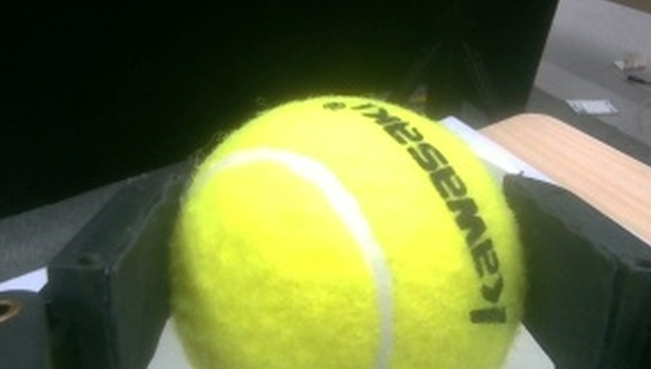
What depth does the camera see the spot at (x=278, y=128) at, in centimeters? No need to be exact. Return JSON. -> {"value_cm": 8}
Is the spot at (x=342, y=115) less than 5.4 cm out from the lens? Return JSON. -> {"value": false}
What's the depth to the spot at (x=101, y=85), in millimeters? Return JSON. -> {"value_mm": 1005}
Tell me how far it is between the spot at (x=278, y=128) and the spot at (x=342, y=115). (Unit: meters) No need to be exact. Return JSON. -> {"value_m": 0.01}
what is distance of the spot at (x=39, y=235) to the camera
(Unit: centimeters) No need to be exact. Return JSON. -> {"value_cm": 122}
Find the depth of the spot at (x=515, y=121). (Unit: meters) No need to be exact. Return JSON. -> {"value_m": 0.43}
